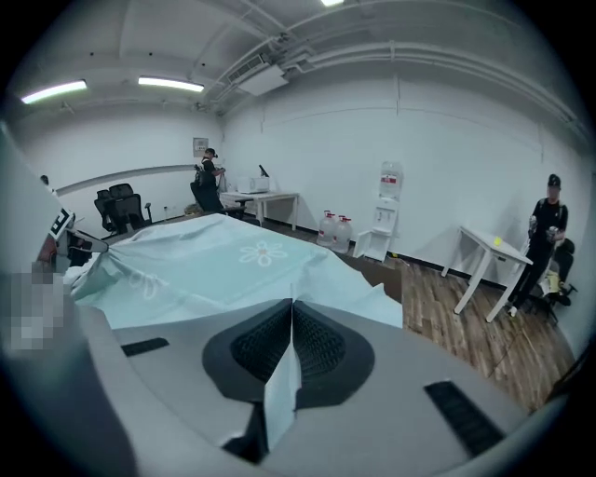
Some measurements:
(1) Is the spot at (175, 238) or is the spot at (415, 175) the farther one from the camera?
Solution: The spot at (415, 175).
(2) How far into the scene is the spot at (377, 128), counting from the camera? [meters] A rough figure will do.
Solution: Roughly 1.5 m.
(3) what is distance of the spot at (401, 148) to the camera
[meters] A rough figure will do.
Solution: Roughly 1.4 m.
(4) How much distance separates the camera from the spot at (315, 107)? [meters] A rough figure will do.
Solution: Roughly 1.8 m.
